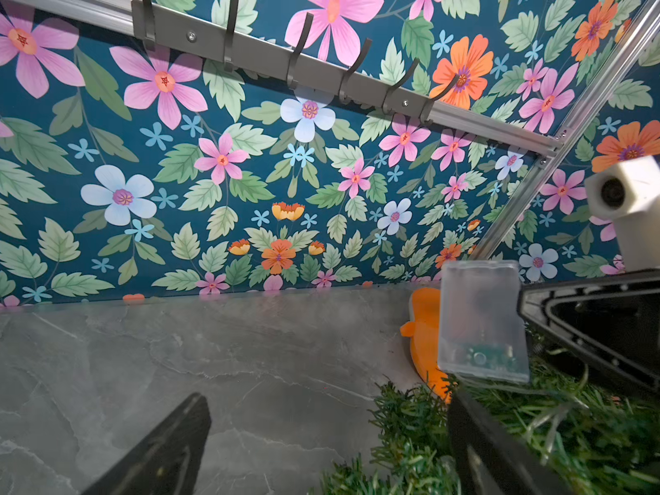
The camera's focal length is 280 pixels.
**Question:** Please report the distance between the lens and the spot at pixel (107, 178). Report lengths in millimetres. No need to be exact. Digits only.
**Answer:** 386

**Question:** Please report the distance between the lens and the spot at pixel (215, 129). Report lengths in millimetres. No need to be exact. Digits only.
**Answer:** 393

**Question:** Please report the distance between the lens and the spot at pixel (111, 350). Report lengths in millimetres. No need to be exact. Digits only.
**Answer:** 413

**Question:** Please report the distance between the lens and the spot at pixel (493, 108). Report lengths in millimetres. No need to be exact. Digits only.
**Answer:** 519

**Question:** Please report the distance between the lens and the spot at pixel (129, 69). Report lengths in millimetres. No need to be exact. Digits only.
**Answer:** 329

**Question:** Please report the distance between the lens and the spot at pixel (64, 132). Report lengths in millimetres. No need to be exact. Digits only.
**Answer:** 342

